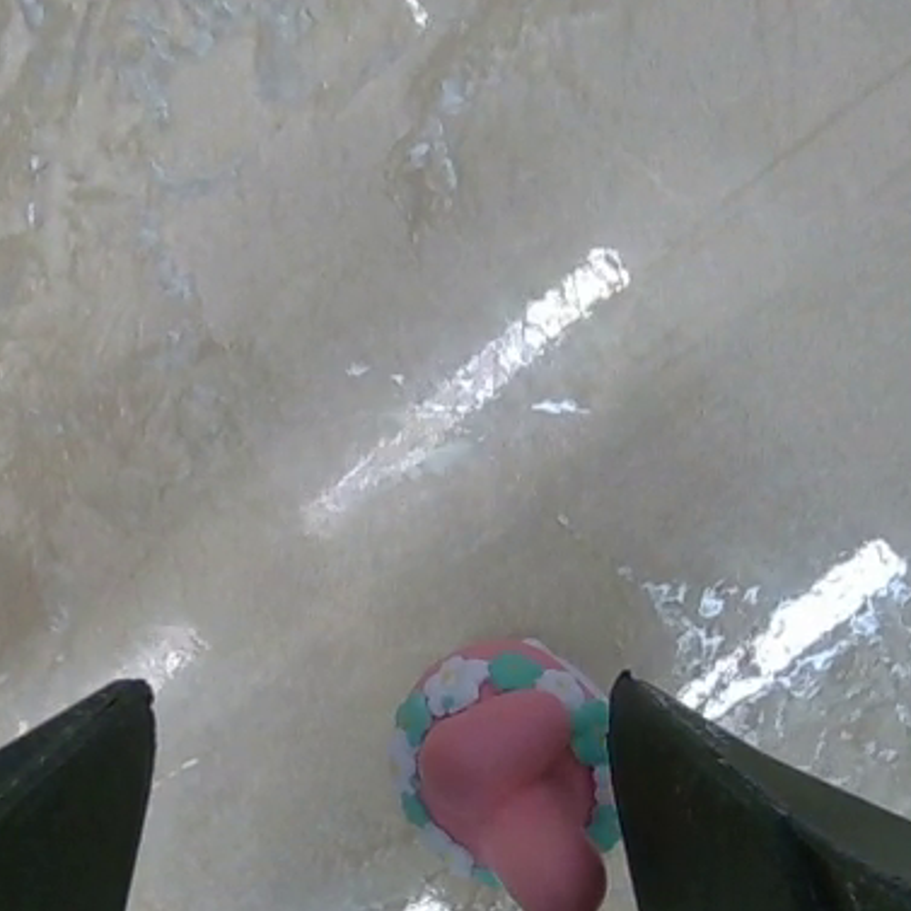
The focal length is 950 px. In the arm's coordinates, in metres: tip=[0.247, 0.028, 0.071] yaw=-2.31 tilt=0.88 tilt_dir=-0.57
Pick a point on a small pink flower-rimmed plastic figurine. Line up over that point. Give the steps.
Small pink flower-rimmed plastic figurine: at (508, 779)
Going straight down, the gripper lands at: (395, 689)
Error right in the image ≈ 0.021 m
Error up in the image ≈ -0.011 m
Image right, in the arm's axes = (cos(yaw), sin(yaw)) = (cos(-2.31), sin(-2.31)) = (-0.674, -0.739)
Image up, in the arm's axes = (-sin(yaw), cos(yaw)) = (0.739, -0.674)
Move = error right × image right + error up × image up = 0.021 × (-0.674, -0.739) + (-0.011) × (0.739, -0.674) = (-0.022, -0.008) m
Target = tip + move = (0.247, 0.028) + (-0.022, -0.008) = (0.225, 0.020) m
Distance to move = √((-0.022)² + (-0.008)²) = 0.023 m
Lined up before the move (within 0.02 m)? 0.023 ≥ 0.02, so no
